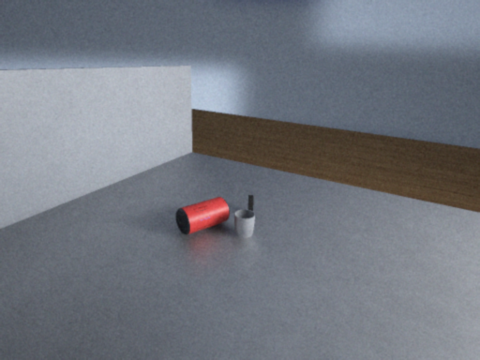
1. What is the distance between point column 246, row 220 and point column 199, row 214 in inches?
Approximately 4.4 inches.
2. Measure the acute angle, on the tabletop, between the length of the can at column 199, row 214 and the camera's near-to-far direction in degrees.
Approximately 50 degrees.
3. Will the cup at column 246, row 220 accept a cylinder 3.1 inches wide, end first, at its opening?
No.
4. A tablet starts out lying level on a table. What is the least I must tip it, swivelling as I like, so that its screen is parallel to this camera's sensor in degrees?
Approximately 68 degrees.
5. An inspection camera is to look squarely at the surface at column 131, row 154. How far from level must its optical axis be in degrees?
Approximately 0 degrees.
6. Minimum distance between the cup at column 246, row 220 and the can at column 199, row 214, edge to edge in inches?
Approximately 1.1 inches.
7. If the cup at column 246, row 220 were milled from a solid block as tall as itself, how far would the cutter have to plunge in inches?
Approximately 2.0 inches.
